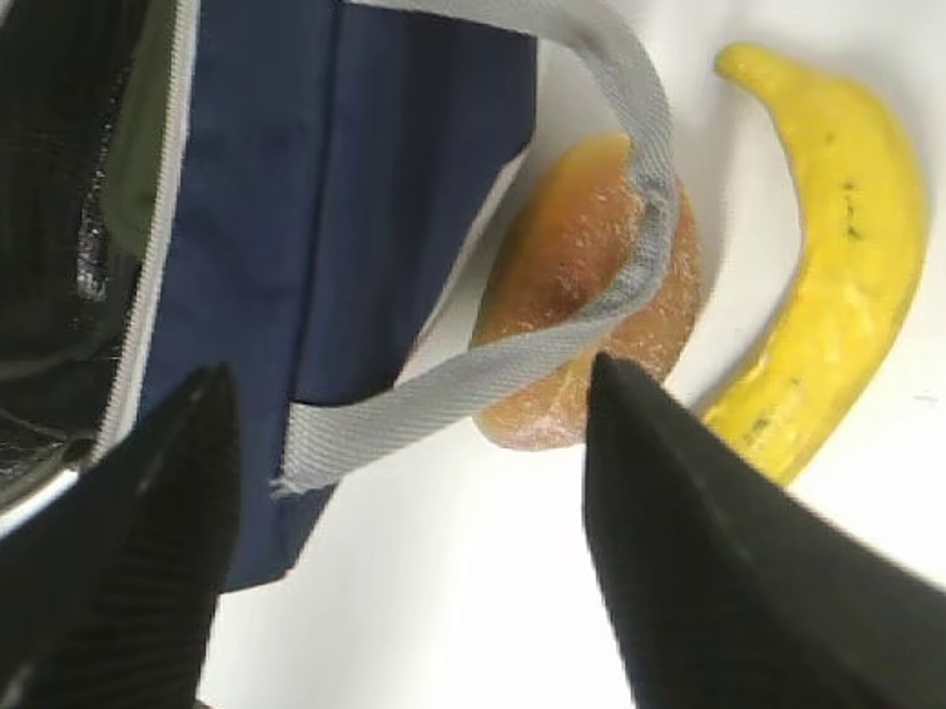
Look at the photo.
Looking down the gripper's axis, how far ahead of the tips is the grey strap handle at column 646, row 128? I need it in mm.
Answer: 140 millimetres
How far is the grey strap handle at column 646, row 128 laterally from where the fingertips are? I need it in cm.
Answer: right by 6.9 centimetres
